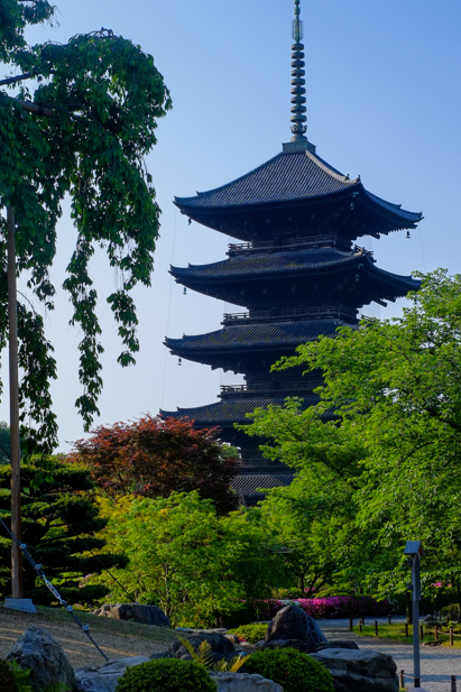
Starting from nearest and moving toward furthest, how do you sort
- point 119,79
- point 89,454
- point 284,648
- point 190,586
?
point 284,648
point 119,79
point 190,586
point 89,454

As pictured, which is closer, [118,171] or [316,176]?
[118,171]

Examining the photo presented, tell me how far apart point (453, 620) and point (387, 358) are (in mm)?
13325

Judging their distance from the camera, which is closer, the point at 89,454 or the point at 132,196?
the point at 132,196

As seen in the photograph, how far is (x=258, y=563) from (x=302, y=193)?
20.9 metres

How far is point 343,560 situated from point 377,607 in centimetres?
944

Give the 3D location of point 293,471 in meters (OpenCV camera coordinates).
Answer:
(2.48, 4.97, 43.20)

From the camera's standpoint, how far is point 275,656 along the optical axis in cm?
1404

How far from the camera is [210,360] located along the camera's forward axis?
47.0 meters

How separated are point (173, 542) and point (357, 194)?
935 inches

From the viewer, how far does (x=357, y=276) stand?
150 feet

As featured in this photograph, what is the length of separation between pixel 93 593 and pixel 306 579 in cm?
1382

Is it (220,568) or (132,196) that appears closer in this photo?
(132,196)

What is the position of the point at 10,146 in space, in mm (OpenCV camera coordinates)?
(-3214, -2923, 15649)

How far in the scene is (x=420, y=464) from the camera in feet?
81.1

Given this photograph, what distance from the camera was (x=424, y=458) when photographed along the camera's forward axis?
979 inches

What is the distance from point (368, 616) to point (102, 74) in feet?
84.6

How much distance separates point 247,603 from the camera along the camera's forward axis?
99.1ft

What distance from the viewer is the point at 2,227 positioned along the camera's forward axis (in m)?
18.8

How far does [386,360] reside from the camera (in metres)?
26.3

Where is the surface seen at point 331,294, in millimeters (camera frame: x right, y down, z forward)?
(4279, -2201, 46300)

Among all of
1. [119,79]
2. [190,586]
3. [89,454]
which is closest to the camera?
[119,79]

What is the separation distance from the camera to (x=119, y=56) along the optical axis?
16.9m
